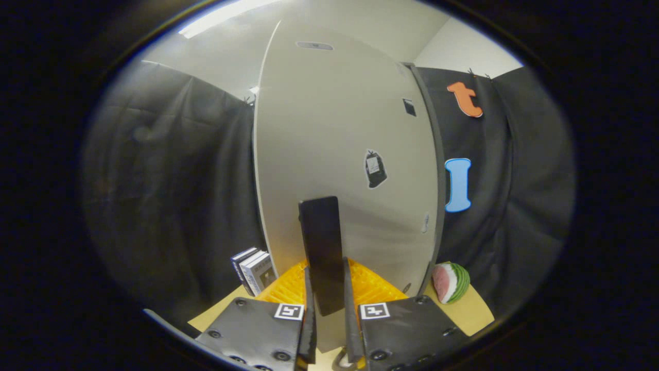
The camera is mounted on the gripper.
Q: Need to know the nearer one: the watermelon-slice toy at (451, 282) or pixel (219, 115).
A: Looks like the watermelon-slice toy at (451, 282).
